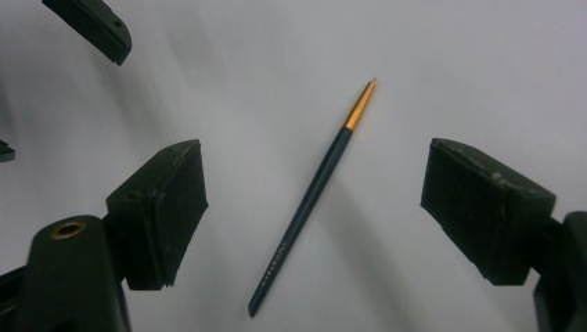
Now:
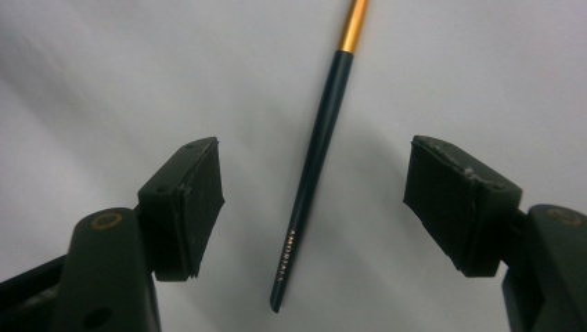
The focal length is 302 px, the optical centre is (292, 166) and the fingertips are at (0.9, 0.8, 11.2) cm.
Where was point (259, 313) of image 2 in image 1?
[236, 315]
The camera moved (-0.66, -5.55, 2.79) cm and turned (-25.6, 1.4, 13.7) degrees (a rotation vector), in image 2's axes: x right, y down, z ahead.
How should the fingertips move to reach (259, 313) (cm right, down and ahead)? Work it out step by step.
Same point in image 1: (236, 315)
Lens distortion: small
With the camera's turn undone = (236, 315) rotated by (25.6, -1.4, -13.7) degrees = (253, 179)
Parallax in y = 179 − 313 = -134 px
Pixels from centre = 179 − 166 = 13 px
Depth = (focal length × move down − pixels from centre × move ahead) / parallax = (302 × (-5.55) − 13 × 2.79) / (-134) = (-1676.1 − 36.27) / (-134) = -1712.37 / (-134) = 12.8 cm
Right of the camera = (x − centre x) × depth / focal length = (259 − 292) × 12.8 / 302 = -1.4 cm
Down from the camera = (y − centre y) × depth / focal length = (313 − 166) × 12.8 / 302 = 6.2 cm
Offset = (right, down, depth) − fingertips = (-1.4, 6.2, 12.8) − (0.9, 0.8, 11.2) = (-2.3, 5.4, 1.6) cm
Would the fingertips close on that exact spot? no
